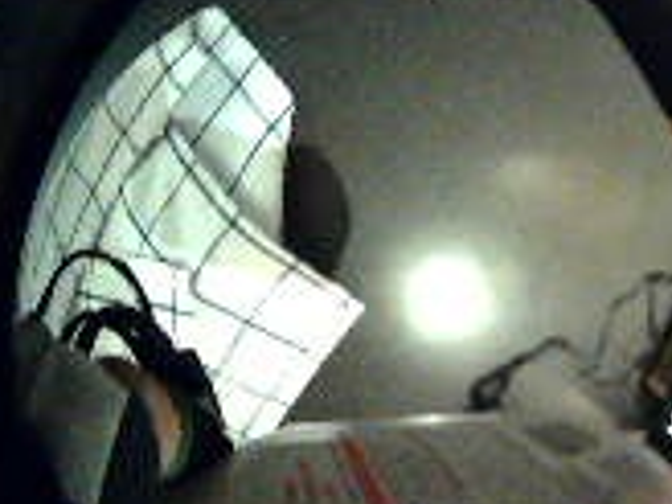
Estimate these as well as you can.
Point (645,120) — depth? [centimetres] 25.4
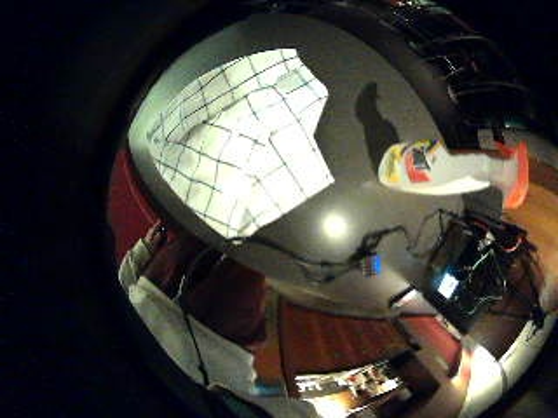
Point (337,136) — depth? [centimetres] 24.1
